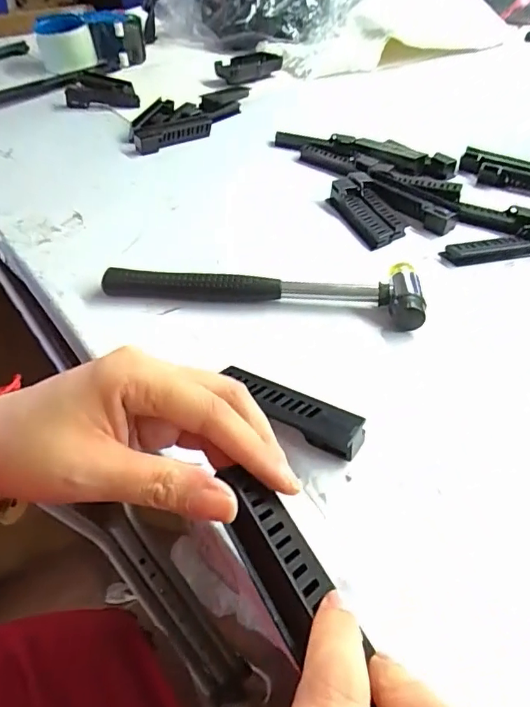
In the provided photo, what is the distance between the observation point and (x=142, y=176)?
24.40 inches

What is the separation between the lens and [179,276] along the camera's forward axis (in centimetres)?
38.8

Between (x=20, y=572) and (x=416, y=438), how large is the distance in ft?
3.07

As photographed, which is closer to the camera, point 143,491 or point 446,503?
point 143,491

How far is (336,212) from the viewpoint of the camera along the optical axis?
19.10 inches

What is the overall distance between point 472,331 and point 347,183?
0.19 metres

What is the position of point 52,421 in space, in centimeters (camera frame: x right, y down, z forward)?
(-8.4, 2.7, 20.0)

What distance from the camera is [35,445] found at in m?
0.20

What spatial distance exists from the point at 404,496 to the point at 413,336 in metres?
0.13

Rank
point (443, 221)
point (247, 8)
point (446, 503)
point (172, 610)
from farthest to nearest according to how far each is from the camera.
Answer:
point (247, 8)
point (172, 610)
point (443, 221)
point (446, 503)

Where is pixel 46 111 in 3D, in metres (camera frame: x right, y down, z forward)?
(-0.282, -0.313, 0.659)

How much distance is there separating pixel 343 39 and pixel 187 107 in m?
0.29

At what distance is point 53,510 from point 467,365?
53.4 cm

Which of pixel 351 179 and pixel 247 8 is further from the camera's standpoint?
pixel 247 8

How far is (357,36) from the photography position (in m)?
0.75

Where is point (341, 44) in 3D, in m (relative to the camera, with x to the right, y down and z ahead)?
(0.114, -0.463, 0.761)

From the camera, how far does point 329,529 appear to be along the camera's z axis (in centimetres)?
26.3

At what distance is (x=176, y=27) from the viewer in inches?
36.87

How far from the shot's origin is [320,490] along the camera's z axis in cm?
27.3

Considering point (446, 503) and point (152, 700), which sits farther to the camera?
point (152, 700)

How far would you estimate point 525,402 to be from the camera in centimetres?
32.3

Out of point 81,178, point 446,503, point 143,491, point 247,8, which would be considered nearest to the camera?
point 143,491

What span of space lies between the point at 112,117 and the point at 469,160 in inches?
16.78
